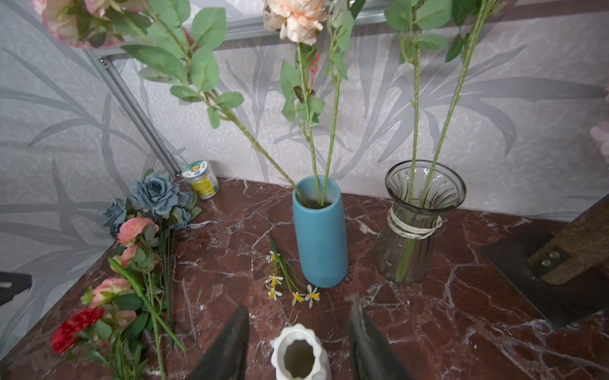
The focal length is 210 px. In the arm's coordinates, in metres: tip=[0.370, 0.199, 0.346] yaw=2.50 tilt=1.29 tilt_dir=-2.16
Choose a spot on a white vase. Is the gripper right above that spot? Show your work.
White vase: pixel (298, 354)
Spot straight below the gripper: below the picture
Gap right in the picture: about -0.033 m
Gap up in the picture: about 0.026 m
Picture right, in the arm's axes = (cos(yaw), sin(yaw)) = (cos(2.50), sin(2.50)) = (-0.801, 0.598)
Picture up, in the arm's axes = (-sin(yaw), cos(yaw)) = (-0.598, -0.801)
Move = gap right * picture right + gap up * picture up = -0.033 * (-0.801, 0.598) + 0.026 * (-0.598, -0.801) = (0.011, -0.041) m
New position = tip + move = (0.370, 0.199) + (0.011, -0.041) = (0.381, 0.158) m
Distance to move = sqrt(0.011^2 + (-0.041)^2) = 0.042 m
Lined up (within 0.02 m)? 0.042 >= 0.02, so no
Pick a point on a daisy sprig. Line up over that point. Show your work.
Daisy sprig: pixel (289, 283)
Spot straight below the gripper: below the picture
Gap right in the picture: about -0.079 m
Gap up in the picture: about 0.174 m
Picture right, in the arm's axes = (cos(yaw), sin(yaw)) = (cos(2.50), sin(2.50)) = (-0.801, 0.598)
Picture up, in the arm's axes = (-sin(yaw), cos(yaw)) = (-0.598, -0.801)
Move = gap right * picture right + gap up * picture up = -0.079 * (-0.801, 0.598) + 0.174 * (-0.598, -0.801) = (-0.041, -0.187) m
New position = tip + move = (0.370, 0.199) + (-0.041, -0.187) = (0.329, 0.012) m
Distance to move = sqrt((-0.041)^2 + (-0.187)^2) = 0.191 m
Lined up before the move (within 0.02 m)? 0.191 >= 0.02, so no
